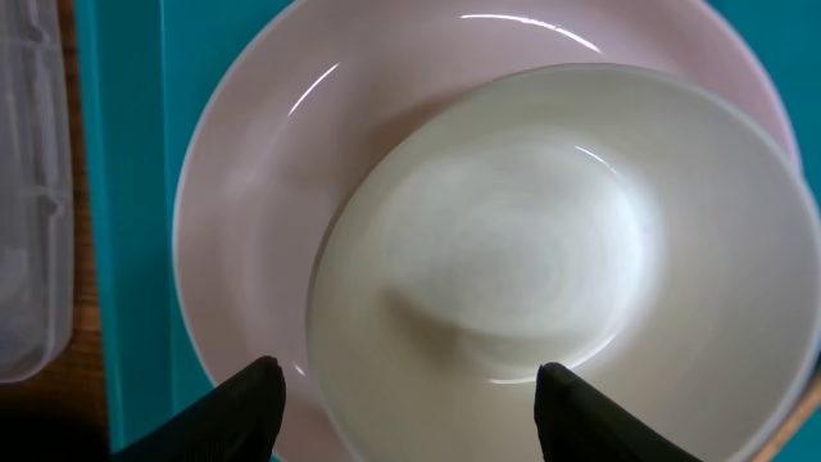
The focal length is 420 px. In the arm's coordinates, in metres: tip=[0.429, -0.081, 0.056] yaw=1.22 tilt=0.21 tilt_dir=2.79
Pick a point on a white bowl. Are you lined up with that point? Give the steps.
White bowl: at (577, 230)
Going straight down, the gripper lands at: (408, 295)
Offset right in the image ≈ 0.055 m
Offset up in the image ≈ 0.023 m
Image right, in the arm's axes = (cos(yaw), sin(yaw)) = (cos(1.22), sin(1.22)) = (0.344, 0.939)
Image up, in the arm's axes = (-sin(yaw), cos(yaw)) = (-0.939, 0.344)
Move = offset right · image right + offset up · image up = 0.055 · (0.344, 0.939) + 0.023 · (-0.939, 0.344) = (-0.003, 0.060) m
Goal = tip + move = (0.429, -0.081) + (-0.003, 0.060) = (0.426, -0.021) m
Distance to move = √((-0.003)² + 0.060²) = 0.060 m
Lined up (within 0.02 m)? 0.060 ≥ 0.02, so no
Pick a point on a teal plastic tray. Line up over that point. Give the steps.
Teal plastic tray: at (160, 45)
Going straight down, the gripper lands at: (408, 295)
Offset right in the image ≈ -0.079 m
Offset up in the image ≈ 0.081 m
Image right, in the arm's axes = (cos(yaw), sin(yaw)) = (cos(1.22), sin(1.22)) = (0.344, 0.939)
Image up, in the arm's axes = (-sin(yaw), cos(yaw)) = (-0.939, 0.344)
Move = offset right · image right + offset up · image up = -0.079 · (0.344, 0.939) + 0.081 · (-0.939, 0.344) = (-0.103, -0.046) m
Goal = tip + move = (0.429, -0.081) + (-0.103, -0.046) = (0.326, -0.127) m
Distance to move = √((-0.103)² + (-0.046)²) = 0.113 m
Lined up to begin with (within 0.02 m)? 0.113 ≥ 0.02, so no
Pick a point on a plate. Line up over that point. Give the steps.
Plate: at (354, 66)
Going straight down, the gripper lands at: (408, 295)
Offset right in the image ≈ -0.017 m
Offset up in the image ≈ 0.074 m
Image right, in the arm's axes = (cos(yaw), sin(yaw)) = (cos(1.22), sin(1.22)) = (0.344, 0.939)
Image up, in the arm's axes = (-sin(yaw), cos(yaw)) = (-0.939, 0.344)
Move = offset right · image right + offset up · image up = -0.017 · (0.344, 0.939) + 0.074 · (-0.939, 0.344) = (-0.075, 0.009) m
Goal = tip + move = (0.429, -0.081) + (-0.075, 0.009) = (0.354, -0.072) m
Distance to move = √((-0.075)² + 0.009²) = 0.076 m
Lined up to begin with (within 0.02 m)? 0.076 ≥ 0.02, so no
